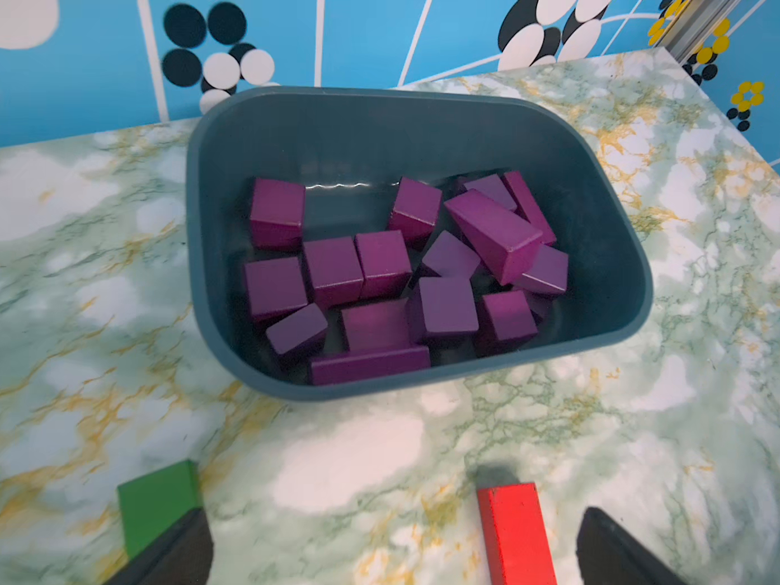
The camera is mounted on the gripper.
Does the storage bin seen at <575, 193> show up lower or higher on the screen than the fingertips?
Higher

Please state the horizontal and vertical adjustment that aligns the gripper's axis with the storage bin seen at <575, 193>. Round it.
Right: 13 centimetres, up: 4 centimetres

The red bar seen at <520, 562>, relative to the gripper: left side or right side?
Right

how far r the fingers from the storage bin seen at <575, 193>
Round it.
About 25 centimetres

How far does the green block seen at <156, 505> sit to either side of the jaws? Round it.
Left: 10 centimetres

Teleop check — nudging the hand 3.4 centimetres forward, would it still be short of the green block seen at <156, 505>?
Yes

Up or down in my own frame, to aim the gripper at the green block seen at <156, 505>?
Down

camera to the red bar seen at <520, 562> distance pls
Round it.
About 19 centimetres

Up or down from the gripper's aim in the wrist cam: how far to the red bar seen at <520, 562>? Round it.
Down: 10 centimetres

